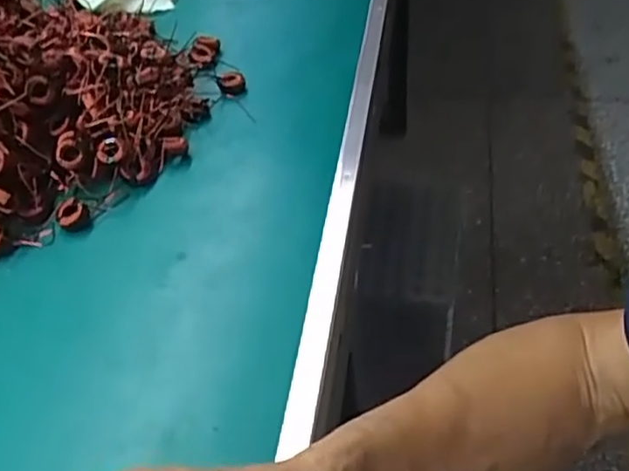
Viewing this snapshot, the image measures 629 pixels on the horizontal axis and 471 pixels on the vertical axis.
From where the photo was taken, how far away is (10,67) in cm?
57.4

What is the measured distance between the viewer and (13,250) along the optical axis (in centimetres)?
53.1

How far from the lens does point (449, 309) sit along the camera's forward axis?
1085 millimetres

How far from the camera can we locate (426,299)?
42.52 inches

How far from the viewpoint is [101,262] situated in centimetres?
51.6

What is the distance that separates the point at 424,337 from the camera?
1086mm

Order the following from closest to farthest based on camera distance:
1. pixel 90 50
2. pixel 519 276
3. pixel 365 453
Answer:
pixel 365 453, pixel 90 50, pixel 519 276

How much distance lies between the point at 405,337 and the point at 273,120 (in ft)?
1.699

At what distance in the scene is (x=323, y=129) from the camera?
2.135 feet

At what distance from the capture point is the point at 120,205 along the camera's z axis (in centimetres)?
56.0

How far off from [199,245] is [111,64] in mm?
202

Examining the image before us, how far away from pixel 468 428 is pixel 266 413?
115mm

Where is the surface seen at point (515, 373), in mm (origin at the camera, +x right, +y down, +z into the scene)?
(112, 77, 393)

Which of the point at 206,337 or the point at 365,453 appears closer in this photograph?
the point at 365,453

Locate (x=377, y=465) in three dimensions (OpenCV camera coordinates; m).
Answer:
(0.030, 0.111, 0.338)

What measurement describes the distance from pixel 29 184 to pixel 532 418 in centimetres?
40.7

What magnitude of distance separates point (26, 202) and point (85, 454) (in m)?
0.239

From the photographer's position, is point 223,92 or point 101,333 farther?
point 223,92

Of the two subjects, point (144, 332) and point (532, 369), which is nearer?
point (532, 369)

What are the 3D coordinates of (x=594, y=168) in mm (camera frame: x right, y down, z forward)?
(660, -159, 1663)

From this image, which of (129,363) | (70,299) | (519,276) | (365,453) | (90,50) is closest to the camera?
(365,453)

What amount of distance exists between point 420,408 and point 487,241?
1.192m

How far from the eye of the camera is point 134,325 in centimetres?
46.9
